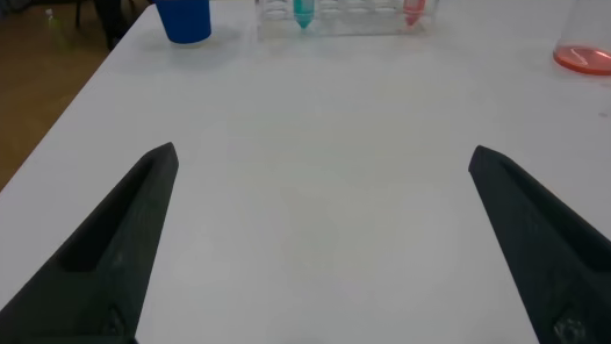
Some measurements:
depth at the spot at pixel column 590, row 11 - 396 mm
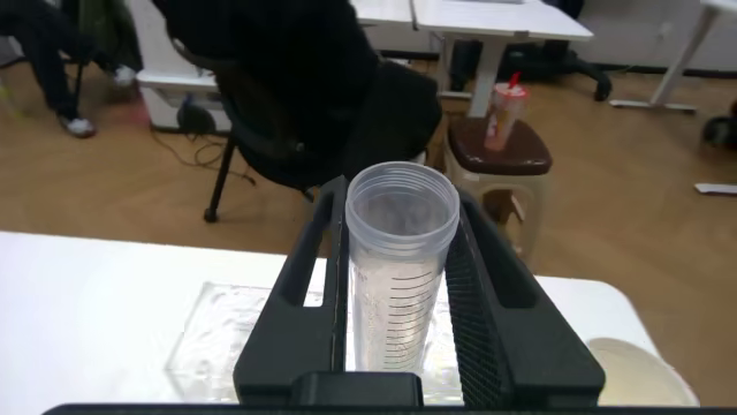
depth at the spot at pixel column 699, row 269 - 1408 mm
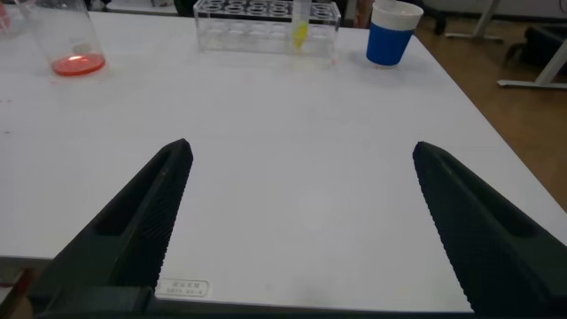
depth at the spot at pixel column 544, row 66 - 2213 mm
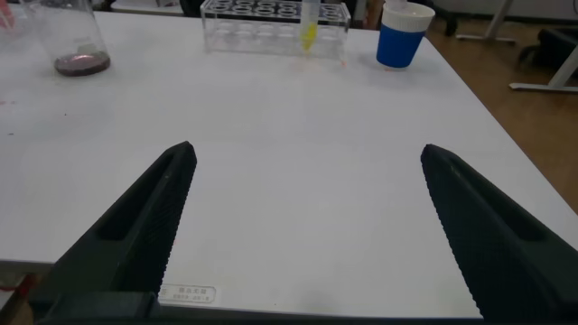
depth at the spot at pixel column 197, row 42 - 535 mm
